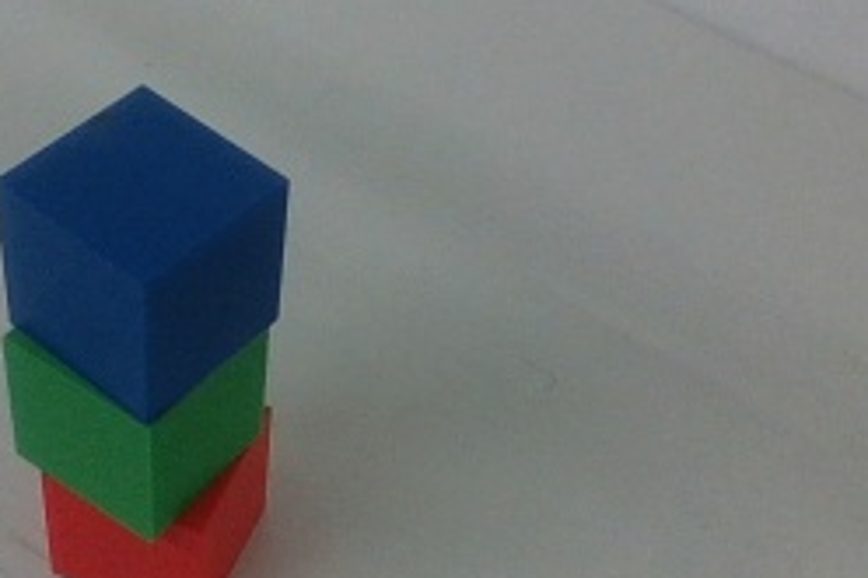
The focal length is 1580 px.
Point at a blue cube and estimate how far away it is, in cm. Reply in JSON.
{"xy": [141, 211], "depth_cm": 36.1}
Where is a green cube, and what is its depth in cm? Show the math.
Position in the image: (134, 464)
Edges: (14, 433), (252, 436)
Apparent size = sqrt((252 - 14)**2 + (436 - 433)**2) = 238 px
True size ~ 6.7 cm
Depth = focal length * true size / apparent size = 1580 * 6.7 / 238 = 44.5 cm
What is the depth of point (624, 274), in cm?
56.8
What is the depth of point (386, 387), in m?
0.531
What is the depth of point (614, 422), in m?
0.528
